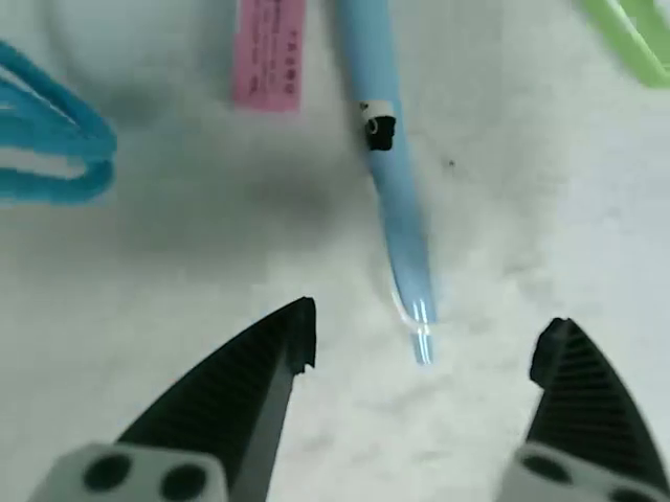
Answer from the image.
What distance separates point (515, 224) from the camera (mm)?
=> 141
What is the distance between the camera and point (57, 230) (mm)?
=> 126
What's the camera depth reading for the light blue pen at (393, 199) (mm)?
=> 134
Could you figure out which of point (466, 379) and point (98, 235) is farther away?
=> point (466, 379)
